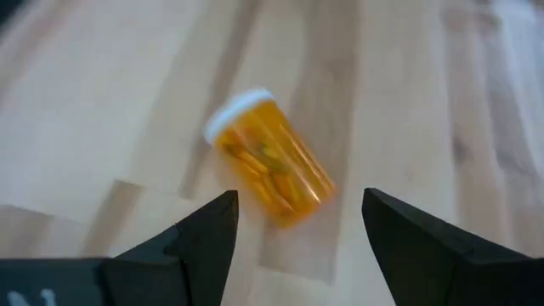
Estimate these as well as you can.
Question: For the gripper to line up with the white cap, what vertical move in the end effector's frame is needed? Answer in metres. Answer in JSON. Count down as positive.
Answer: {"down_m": -0.021}

Question: Along the approach axis only, how far from the fingertips to the white cap? Answer in metres. Answer in JSON.
Answer: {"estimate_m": 0.059}

Question: how far left or right do the fingers have to go to be in line with the white cap
Answer in metres. Answer in JSON. Use signs: + is right.
Answer: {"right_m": -0.041}

